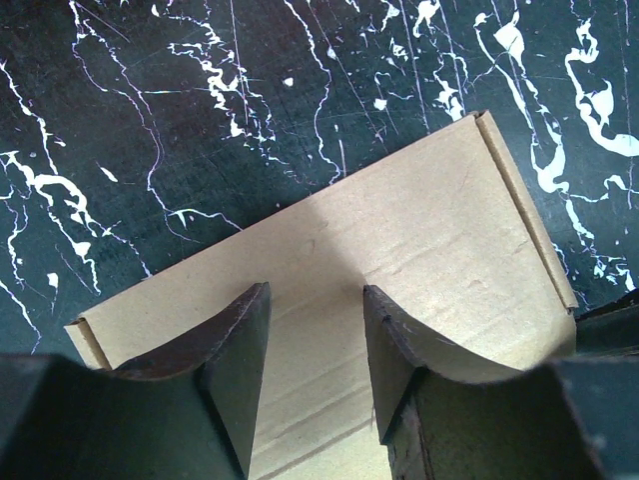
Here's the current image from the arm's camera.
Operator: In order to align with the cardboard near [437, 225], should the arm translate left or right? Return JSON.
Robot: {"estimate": "right"}
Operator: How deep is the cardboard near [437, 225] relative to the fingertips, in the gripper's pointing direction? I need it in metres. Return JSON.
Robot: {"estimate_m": 0.023}
